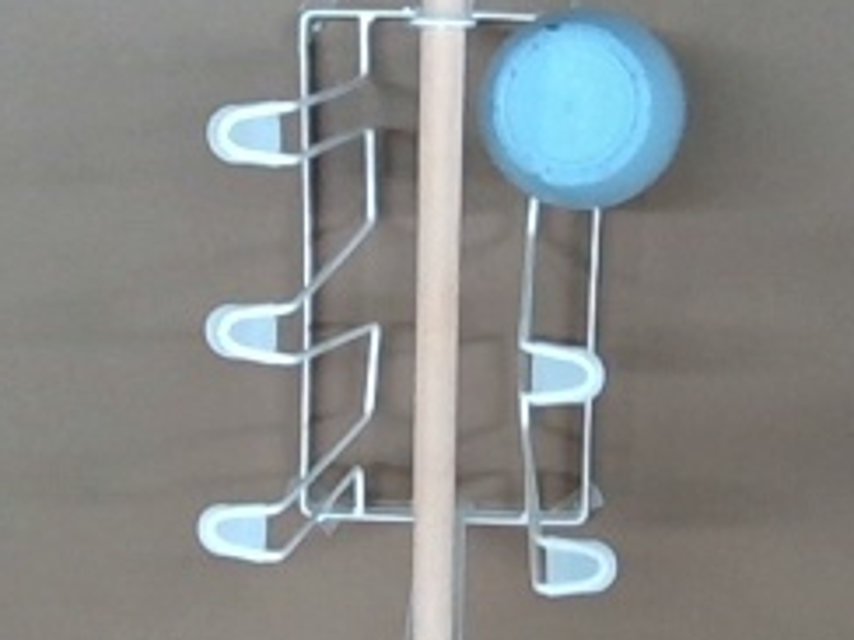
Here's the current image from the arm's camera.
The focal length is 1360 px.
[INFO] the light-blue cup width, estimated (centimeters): 7.0
